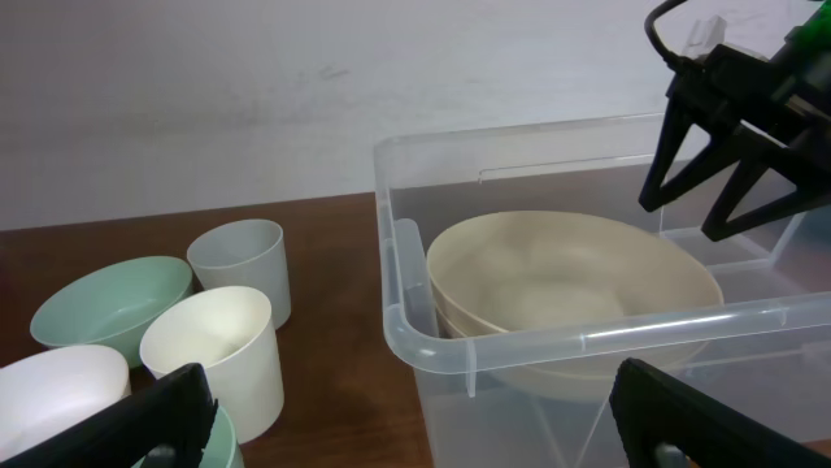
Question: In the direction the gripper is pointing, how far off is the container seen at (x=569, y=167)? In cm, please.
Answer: 32 centimetres

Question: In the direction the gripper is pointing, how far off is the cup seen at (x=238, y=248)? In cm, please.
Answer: 26 centimetres

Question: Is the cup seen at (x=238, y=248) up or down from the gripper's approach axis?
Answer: down

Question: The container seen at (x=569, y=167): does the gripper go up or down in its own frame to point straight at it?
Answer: down

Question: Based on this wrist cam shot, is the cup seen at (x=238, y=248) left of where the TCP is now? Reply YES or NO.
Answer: YES

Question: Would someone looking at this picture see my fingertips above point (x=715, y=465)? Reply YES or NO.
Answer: YES

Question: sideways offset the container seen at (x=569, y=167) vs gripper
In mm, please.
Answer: 147 millimetres to the right

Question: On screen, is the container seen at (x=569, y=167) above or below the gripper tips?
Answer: above

